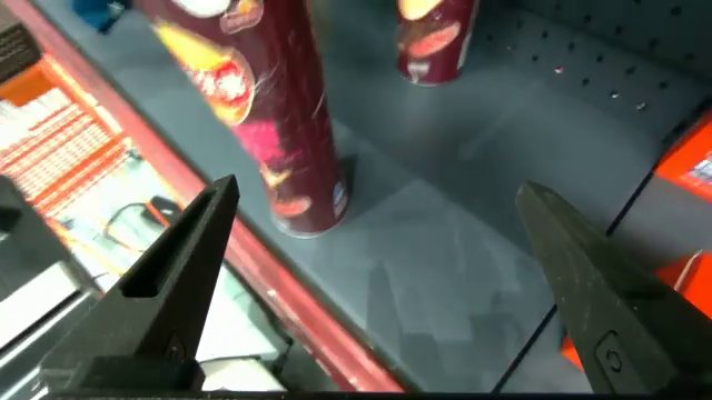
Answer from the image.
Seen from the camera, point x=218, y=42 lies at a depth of 0.132m.
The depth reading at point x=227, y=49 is 0.135m.
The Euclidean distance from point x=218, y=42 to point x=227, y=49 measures 0.004m.
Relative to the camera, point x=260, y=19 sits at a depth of 0.131m.
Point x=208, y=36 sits 0.129m from the camera.
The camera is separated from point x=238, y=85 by 0.151m.
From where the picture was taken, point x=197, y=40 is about 0.132m away.
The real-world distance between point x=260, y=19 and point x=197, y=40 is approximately 0.024m.
